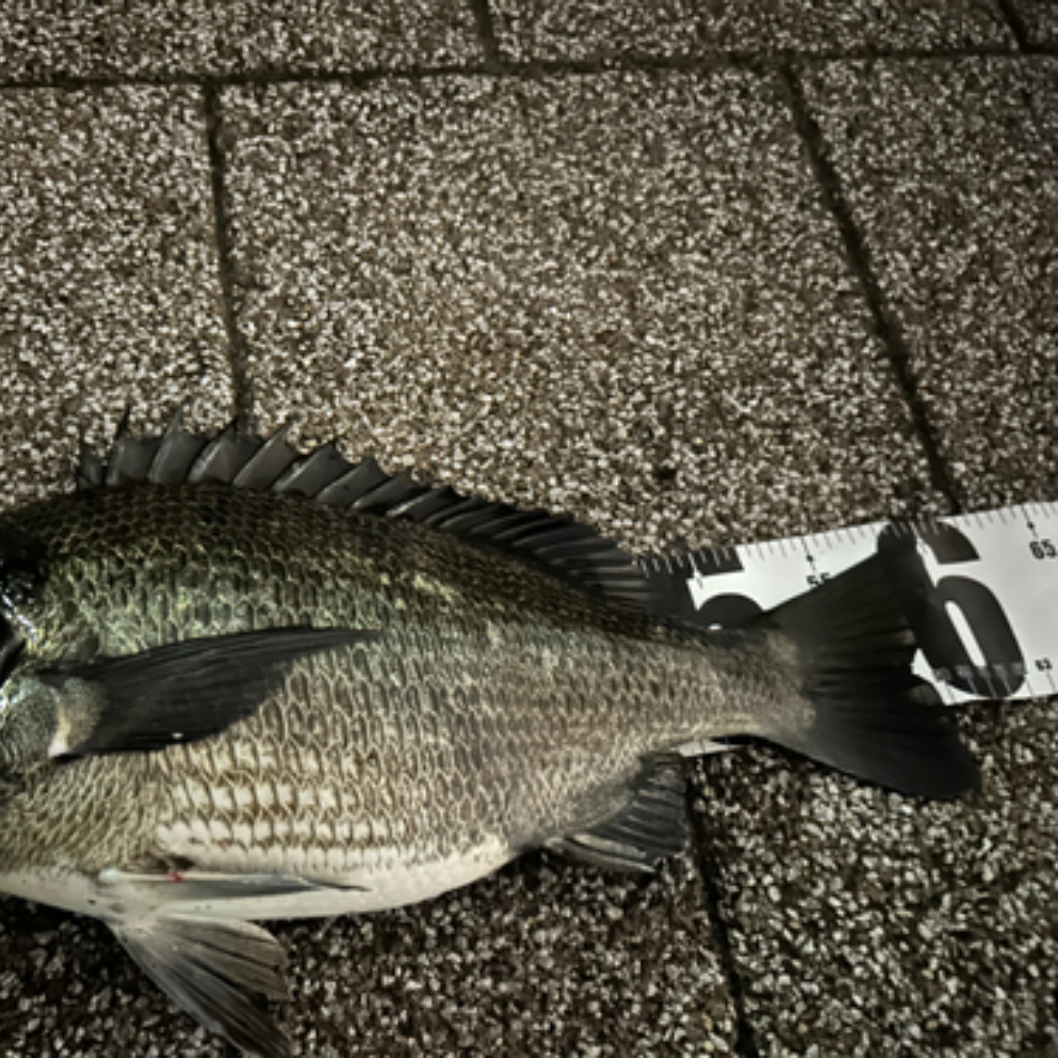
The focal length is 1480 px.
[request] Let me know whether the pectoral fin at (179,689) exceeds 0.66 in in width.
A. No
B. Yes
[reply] B. Yes
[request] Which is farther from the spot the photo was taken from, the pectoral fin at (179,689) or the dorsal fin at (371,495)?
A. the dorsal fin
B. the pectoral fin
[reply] A. the dorsal fin
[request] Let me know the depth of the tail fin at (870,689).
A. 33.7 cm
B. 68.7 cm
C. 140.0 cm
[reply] B. 68.7 cm
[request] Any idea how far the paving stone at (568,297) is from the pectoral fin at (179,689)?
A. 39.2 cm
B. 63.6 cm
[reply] A. 39.2 cm
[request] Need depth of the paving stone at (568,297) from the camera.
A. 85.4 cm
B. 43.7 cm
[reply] A. 85.4 cm
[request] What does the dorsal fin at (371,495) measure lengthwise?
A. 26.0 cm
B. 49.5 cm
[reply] A. 26.0 cm
